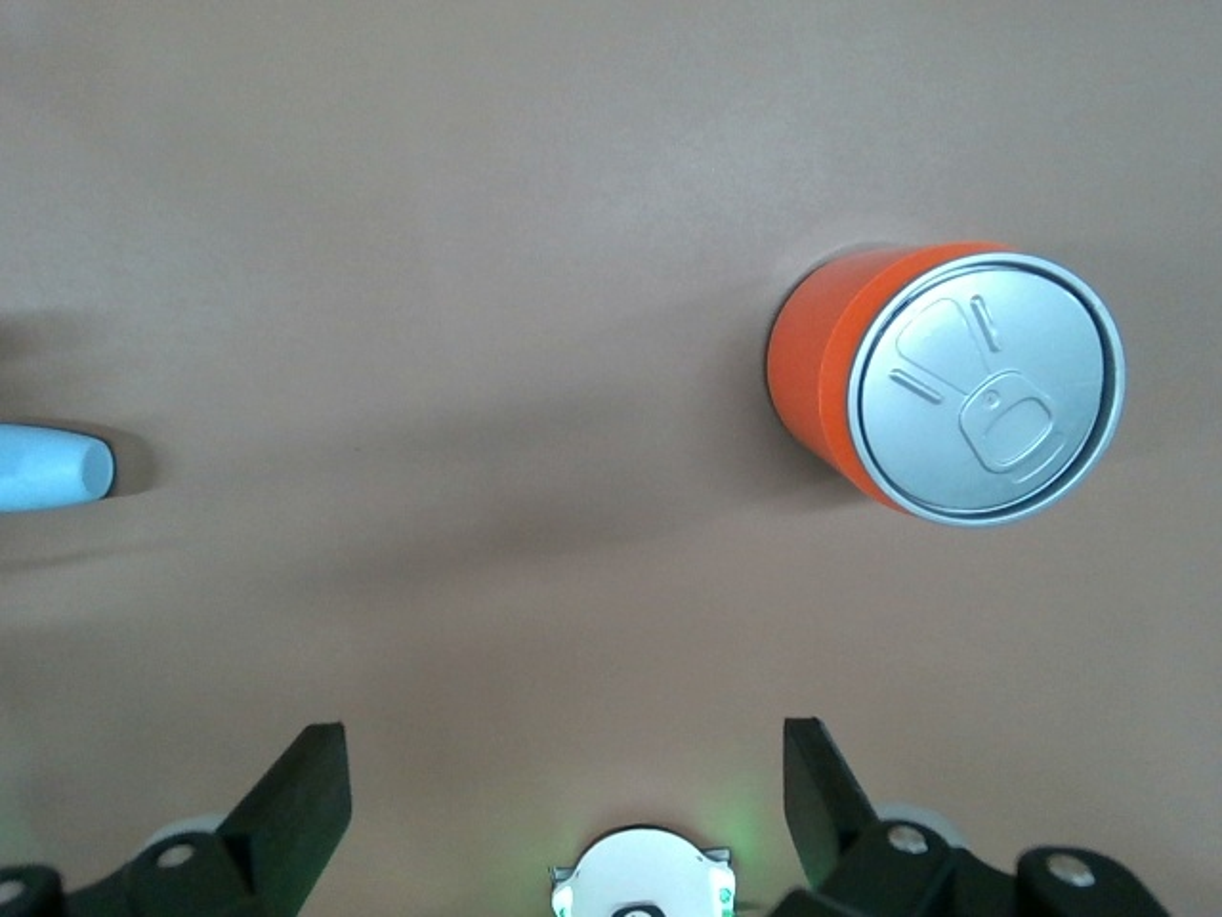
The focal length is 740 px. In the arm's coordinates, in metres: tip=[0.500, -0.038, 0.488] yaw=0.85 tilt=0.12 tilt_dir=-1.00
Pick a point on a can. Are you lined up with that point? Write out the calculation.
Can: pixel (948, 373)
Going straight down, the gripper lands at: (615, 402)
Offset right in the picture ≈ 0.199 m
Offset up in the picture ≈ 0.045 m
Picture right, in the arm's axes = (cos(yaw), sin(yaw)) = (cos(0.85), sin(0.85)) = (0.660, 0.751)
Picture up, in the arm's axes = (-sin(yaw), cos(yaw)) = (-0.751, 0.660)
Move = offset right · picture right + offset up · picture up = 0.199 · (0.660, 0.751) + 0.045 · (-0.751, 0.660) = (0.098, 0.179) m
Goal = tip + move = (0.500, -0.038) + (0.098, 0.179) = (0.598, 0.141) m
Length of the move = √(0.098² + 0.179²) = 0.204 m
Lined up (within 0.02 m)? 0.204 ≥ 0.02, so no
